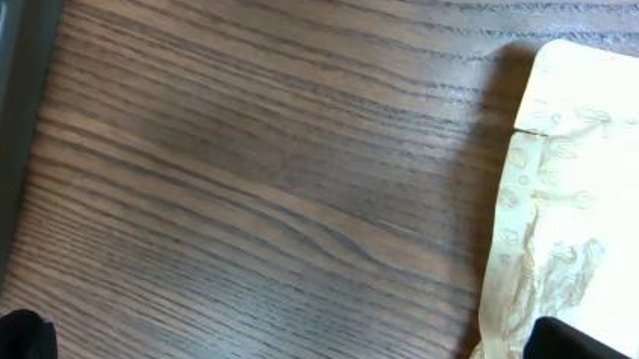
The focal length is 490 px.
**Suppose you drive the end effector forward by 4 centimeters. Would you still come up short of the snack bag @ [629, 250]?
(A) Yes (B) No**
(B)

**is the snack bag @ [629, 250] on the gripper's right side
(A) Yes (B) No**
(A)

